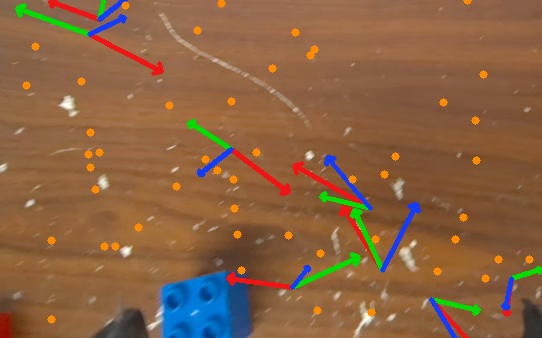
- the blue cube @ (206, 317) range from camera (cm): 20.3
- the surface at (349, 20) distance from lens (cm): 26.2
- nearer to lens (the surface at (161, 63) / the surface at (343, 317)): surface at (343, 317)
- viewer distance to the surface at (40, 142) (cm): 29.0
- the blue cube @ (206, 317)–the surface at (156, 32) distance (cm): 18.9
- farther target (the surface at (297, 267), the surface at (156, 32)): surface at (156, 32)
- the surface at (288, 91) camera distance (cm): 26.0
